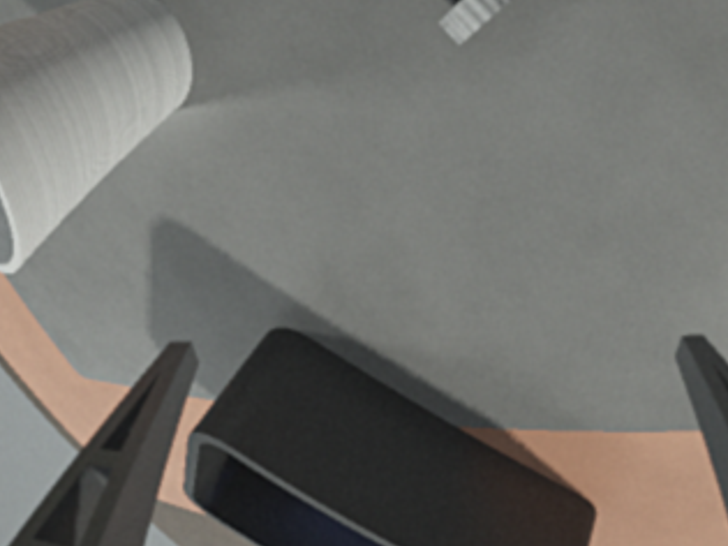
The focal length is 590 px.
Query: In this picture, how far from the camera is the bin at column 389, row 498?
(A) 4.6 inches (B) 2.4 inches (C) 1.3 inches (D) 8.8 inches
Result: (D)
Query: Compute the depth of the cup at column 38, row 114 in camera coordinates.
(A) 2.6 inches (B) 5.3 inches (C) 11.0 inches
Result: (B)
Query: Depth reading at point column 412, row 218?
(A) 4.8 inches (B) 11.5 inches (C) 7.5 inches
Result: (C)
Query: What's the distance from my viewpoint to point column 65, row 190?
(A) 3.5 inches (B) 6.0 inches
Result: (B)
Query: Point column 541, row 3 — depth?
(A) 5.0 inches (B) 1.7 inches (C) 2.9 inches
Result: (A)
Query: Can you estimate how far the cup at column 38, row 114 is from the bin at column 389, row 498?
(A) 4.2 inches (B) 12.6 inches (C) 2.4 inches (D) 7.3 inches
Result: (D)
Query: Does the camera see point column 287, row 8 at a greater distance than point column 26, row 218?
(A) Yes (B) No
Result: (A)
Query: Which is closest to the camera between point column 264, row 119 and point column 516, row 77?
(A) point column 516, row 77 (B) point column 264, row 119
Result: (A)
